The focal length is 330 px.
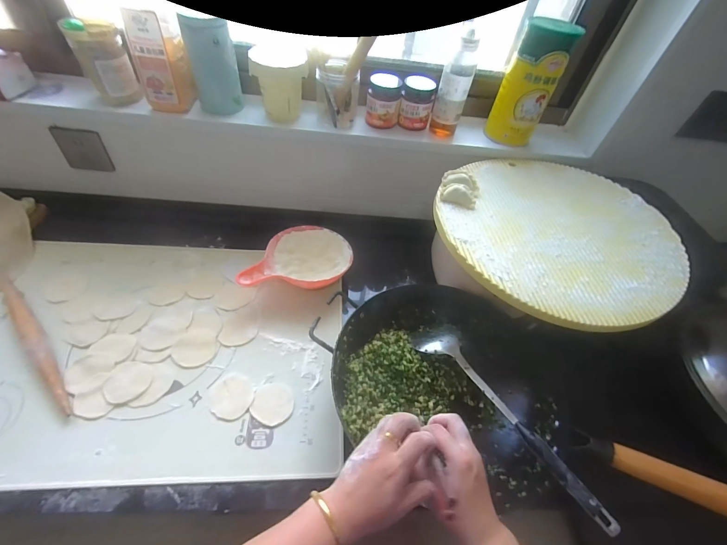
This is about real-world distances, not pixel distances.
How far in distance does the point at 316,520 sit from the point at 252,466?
0.196 meters

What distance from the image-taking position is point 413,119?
679mm

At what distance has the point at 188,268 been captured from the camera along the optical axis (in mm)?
687

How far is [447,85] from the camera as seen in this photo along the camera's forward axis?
24.39 inches

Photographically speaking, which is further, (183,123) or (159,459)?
(183,123)

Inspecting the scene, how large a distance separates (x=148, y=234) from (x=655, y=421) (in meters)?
1.411

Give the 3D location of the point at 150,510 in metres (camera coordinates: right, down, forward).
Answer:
(-0.276, 0.307, 0.422)

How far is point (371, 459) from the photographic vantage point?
1.095 ft

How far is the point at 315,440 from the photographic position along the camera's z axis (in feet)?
1.615

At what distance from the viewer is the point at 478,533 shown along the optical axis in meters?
0.315

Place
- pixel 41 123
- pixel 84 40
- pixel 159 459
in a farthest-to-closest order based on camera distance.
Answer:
pixel 41 123, pixel 84 40, pixel 159 459

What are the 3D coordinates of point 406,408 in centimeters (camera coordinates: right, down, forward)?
(6.6, 20.9, 50.2)

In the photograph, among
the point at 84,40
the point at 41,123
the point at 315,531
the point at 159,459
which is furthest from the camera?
the point at 41,123

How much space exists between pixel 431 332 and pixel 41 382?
0.627 m

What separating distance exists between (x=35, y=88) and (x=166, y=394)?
0.661 metres

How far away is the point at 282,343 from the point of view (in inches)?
23.31

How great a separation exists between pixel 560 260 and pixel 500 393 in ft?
0.781

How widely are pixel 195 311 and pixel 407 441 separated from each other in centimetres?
46.9

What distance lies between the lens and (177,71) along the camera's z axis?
60.9 centimetres

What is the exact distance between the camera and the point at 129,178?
0.750 m

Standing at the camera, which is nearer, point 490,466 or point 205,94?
point 490,466

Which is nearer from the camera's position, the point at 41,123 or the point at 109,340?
the point at 109,340

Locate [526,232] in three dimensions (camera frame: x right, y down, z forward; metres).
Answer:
(0.272, -0.066, 0.546)
